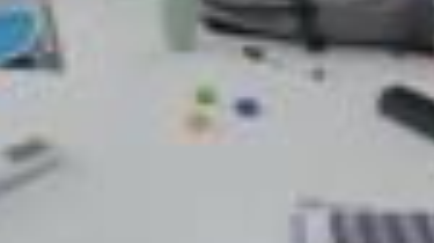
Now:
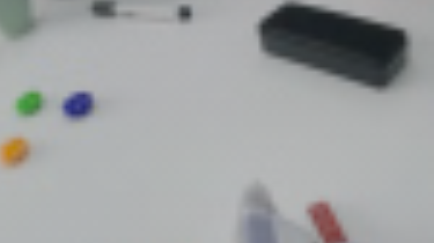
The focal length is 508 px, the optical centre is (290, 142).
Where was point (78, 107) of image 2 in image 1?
[246, 108]
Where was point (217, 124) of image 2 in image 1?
[347, 143]
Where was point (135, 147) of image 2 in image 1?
[293, 142]
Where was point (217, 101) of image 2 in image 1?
[346, 131]
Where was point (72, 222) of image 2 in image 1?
[250, 171]
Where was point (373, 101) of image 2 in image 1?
out of view
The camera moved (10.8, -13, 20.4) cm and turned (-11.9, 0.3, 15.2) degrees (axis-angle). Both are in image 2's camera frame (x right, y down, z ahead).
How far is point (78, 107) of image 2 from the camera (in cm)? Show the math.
Same point in image 1: (246, 108)
Lens distortion: too large to triangulate
Depth by eye ≈ 43.2 cm
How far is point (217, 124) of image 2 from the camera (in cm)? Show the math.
Same point in image 1: (347, 143)
Lens distortion: small
Without the rotation = (347, 143) rotated by (11.9, -0.3, -15.2) degrees = (330, 22)
Disparity in x = 330 − 217 = 113 px
Pixels from centre = 330 − 290 = 40 px
Depth = (focal length × move right − pixels from centre × move ahead) / disparity = (508 × 10.8 − 40 × 20.4) / 113 = (5486.4 − 816) / 113 = 4670.4 / 113 = 41.3 cm
